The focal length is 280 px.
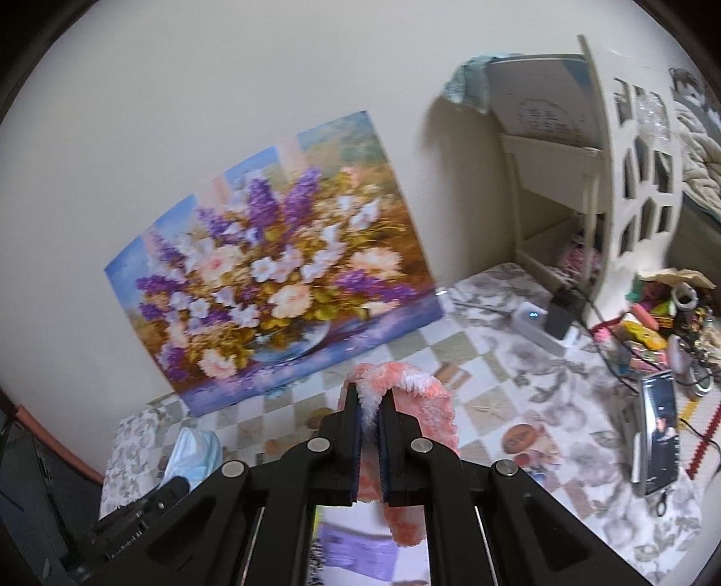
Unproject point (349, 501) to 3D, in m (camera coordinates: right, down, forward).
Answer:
(-0.004, 0.050, 0.064)

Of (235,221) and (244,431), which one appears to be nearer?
(235,221)

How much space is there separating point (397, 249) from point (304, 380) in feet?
0.972

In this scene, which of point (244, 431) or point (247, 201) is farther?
point (244, 431)

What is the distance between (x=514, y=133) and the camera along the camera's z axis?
37.0 centimetres

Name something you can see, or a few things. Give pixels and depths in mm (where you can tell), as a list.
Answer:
- mask [192,453]: 175 mm
- phone [656,442]
- orange-and-white wavy cloth [415,397]: 122 mm

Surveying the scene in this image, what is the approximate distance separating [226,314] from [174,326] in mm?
125

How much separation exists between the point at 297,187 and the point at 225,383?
400mm

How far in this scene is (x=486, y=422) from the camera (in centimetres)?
34.2

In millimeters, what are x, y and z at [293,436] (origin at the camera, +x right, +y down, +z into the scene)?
(-121, 201, 430)

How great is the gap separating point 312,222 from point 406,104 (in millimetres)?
277

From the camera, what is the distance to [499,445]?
0.311m

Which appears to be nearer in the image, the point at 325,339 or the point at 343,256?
the point at 343,256

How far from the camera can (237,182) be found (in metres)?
0.376

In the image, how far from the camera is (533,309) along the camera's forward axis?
0.410 meters

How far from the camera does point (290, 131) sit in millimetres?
374

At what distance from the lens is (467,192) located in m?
0.490

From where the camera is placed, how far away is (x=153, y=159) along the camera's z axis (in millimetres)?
328
